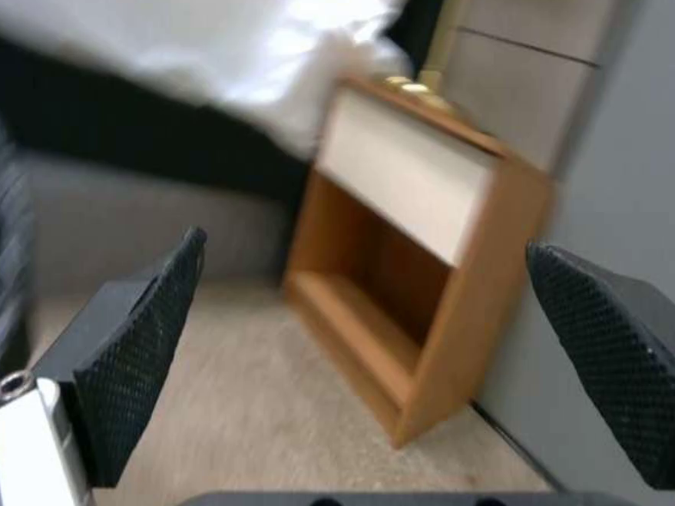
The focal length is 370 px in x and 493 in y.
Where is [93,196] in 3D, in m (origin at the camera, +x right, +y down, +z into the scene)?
(-0.393, -0.067, 0.596)

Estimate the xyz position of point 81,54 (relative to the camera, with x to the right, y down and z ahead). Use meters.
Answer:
(-0.353, -0.204, 0.509)

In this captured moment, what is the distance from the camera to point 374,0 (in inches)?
32.15

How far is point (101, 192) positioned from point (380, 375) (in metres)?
0.538

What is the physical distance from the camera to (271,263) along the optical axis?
95.4cm

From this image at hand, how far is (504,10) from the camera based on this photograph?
0.818 metres

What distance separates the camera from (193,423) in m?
0.542

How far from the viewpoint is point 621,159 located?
0.690m

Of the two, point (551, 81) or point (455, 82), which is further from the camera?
point (455, 82)

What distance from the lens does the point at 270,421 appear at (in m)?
0.605

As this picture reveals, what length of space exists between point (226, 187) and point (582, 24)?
0.734 m

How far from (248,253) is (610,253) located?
0.753m

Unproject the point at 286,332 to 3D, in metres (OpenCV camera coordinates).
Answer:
(-0.113, 0.132, 0.815)

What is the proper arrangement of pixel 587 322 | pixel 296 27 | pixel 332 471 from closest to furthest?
pixel 587 322 → pixel 332 471 → pixel 296 27

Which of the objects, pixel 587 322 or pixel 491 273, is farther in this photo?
pixel 491 273

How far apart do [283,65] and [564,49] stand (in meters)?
0.553

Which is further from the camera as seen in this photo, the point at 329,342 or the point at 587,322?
the point at 329,342

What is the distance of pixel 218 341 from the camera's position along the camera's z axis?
70.5 cm

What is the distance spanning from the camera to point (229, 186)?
0.759 metres

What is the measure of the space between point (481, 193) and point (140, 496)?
1.768 feet

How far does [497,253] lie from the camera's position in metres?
0.648

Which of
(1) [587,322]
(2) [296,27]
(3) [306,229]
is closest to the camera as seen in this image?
(1) [587,322]

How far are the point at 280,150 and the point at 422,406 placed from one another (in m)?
0.477
